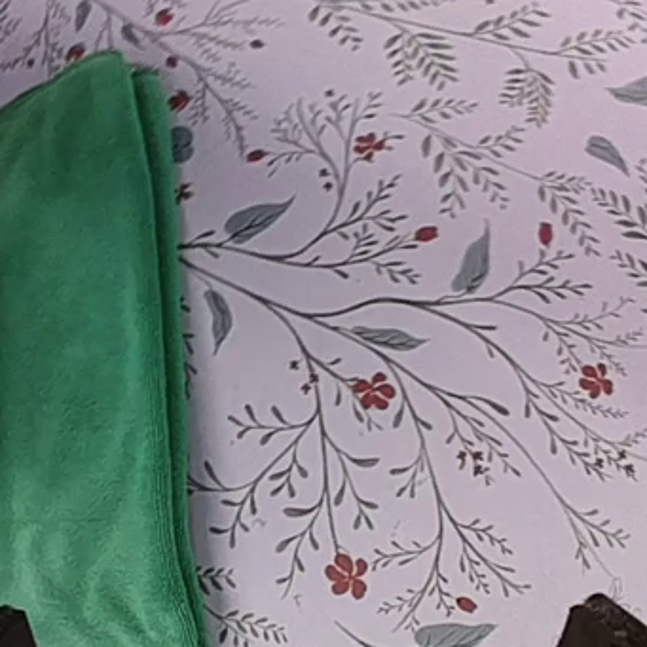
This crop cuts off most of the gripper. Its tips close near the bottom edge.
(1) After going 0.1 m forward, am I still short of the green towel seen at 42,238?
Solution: yes
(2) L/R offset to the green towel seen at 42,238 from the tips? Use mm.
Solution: 117 left
